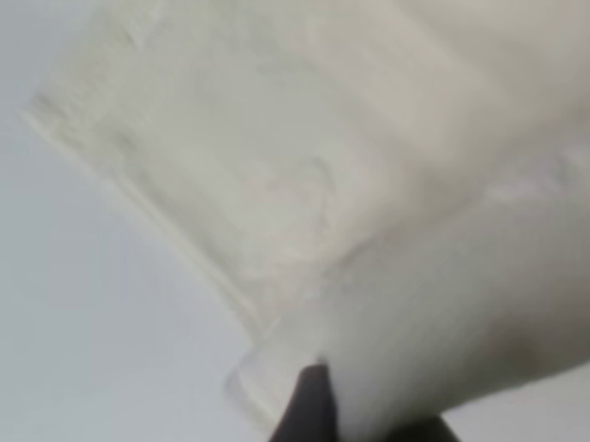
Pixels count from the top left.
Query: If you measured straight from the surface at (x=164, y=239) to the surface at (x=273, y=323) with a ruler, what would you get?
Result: Approx. 46 millimetres.
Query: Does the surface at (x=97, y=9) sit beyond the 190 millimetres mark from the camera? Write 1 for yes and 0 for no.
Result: 1
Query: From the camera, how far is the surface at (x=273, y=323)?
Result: Approx. 224 millimetres.
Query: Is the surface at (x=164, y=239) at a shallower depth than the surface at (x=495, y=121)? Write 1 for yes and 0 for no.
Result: 0
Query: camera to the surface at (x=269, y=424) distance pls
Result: Approx. 222 millimetres.
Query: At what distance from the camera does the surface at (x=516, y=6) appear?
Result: Approx. 201 millimetres.
